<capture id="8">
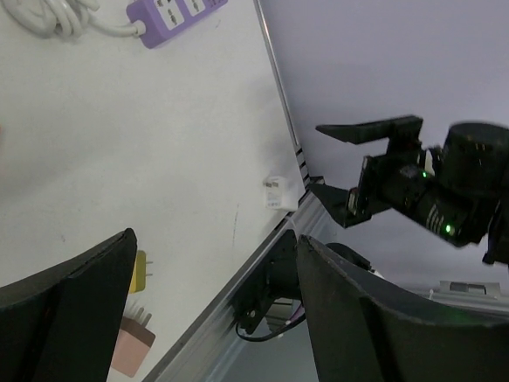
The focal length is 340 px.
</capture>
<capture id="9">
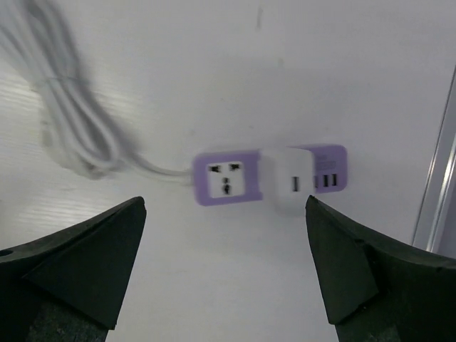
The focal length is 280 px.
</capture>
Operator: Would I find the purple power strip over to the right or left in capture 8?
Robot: Left.
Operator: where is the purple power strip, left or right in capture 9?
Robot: Right.
